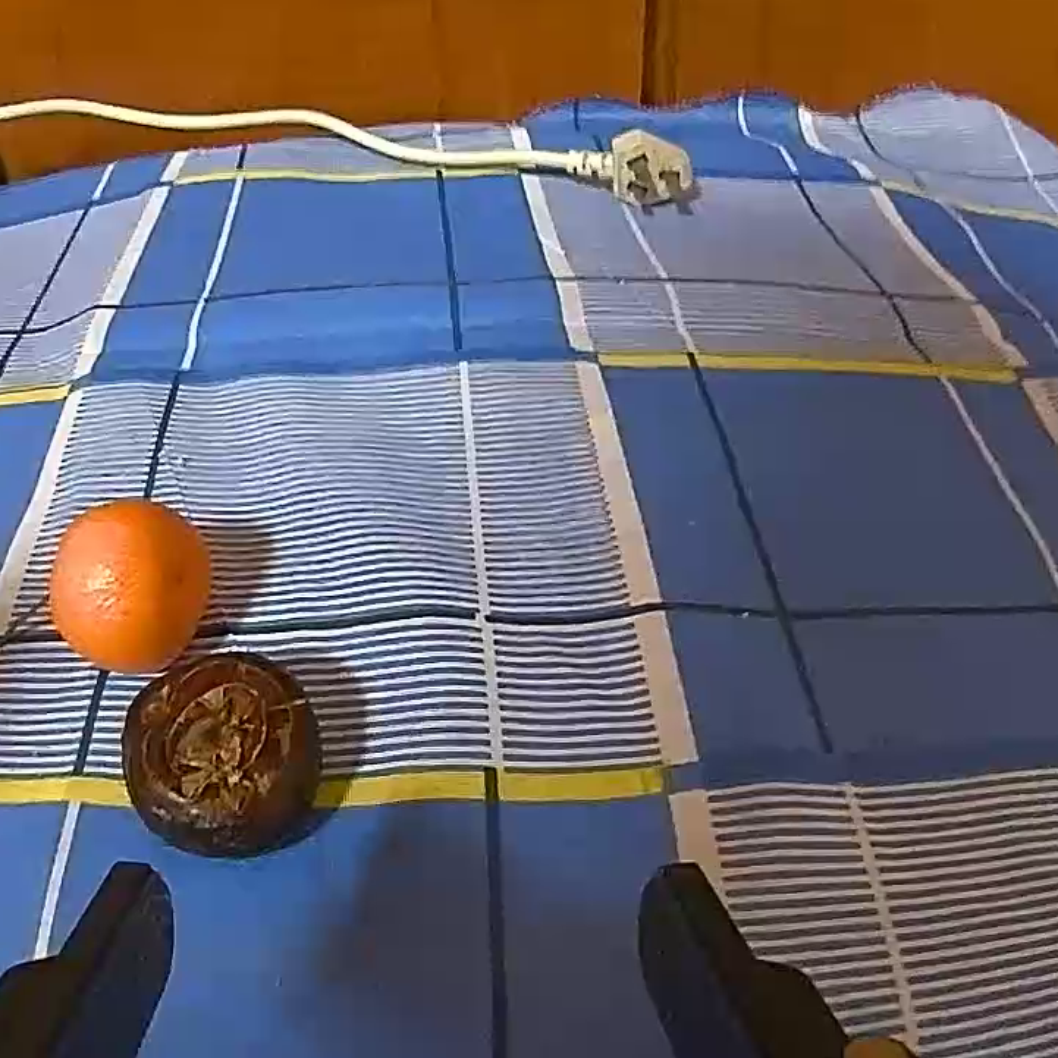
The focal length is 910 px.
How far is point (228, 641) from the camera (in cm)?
22.2
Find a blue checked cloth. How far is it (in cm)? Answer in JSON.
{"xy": [791, 521], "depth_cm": 23.4}
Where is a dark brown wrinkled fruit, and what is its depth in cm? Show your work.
Pixel: (222, 756)
Endpoints: (122, 754), (322, 754)
Size in the image = 322 - 122 = 200 px
True size ≈ 4.2 cm
Depth = focal length × true size / size in the image = 910 × 4.2 / 200 = 19.1 cm
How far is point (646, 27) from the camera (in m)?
0.390
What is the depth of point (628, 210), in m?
0.352
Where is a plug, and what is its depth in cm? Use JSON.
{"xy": [652, 169], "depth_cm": 34.1}
